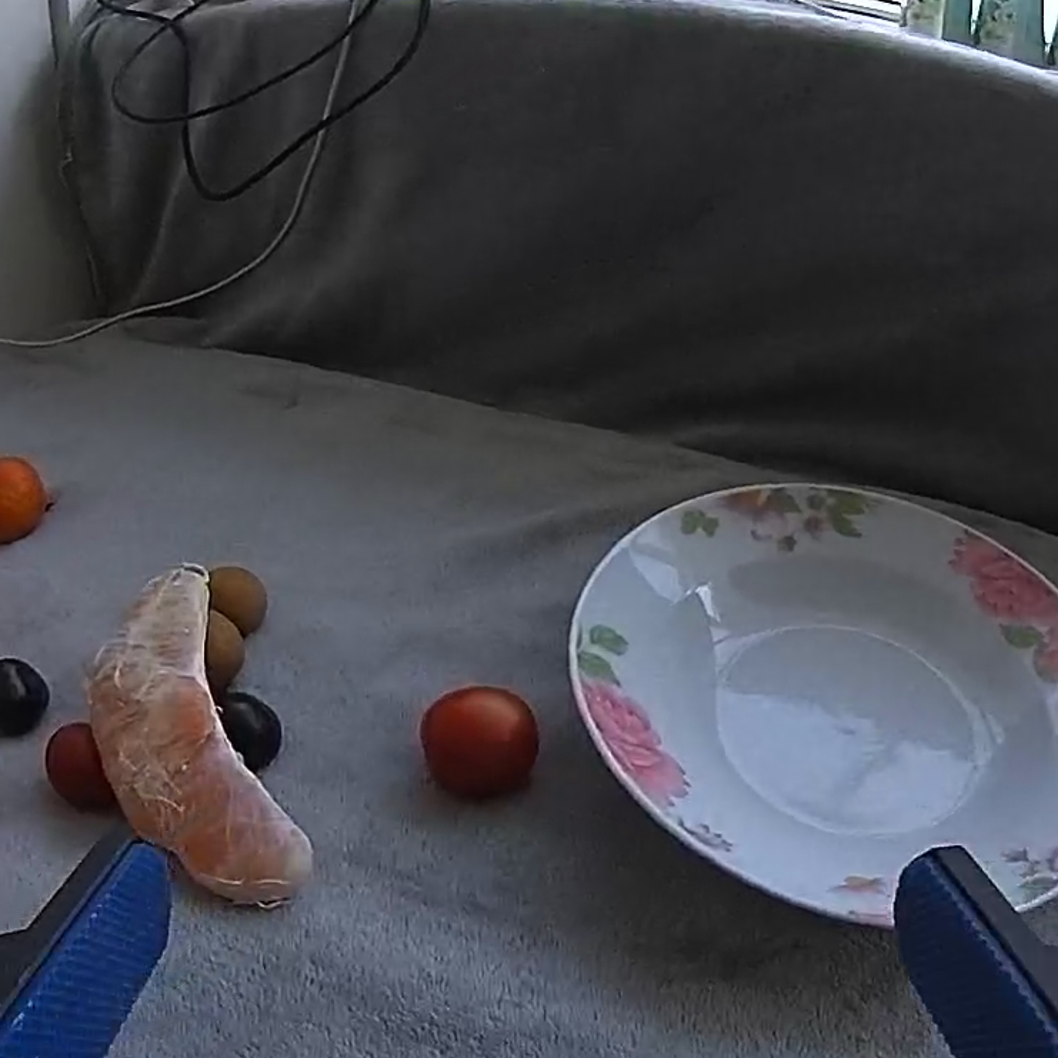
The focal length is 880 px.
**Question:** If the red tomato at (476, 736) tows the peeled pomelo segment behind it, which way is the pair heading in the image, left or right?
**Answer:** Right.

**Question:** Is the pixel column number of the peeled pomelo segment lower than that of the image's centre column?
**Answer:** Yes.

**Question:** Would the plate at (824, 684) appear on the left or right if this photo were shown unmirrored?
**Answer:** Right.

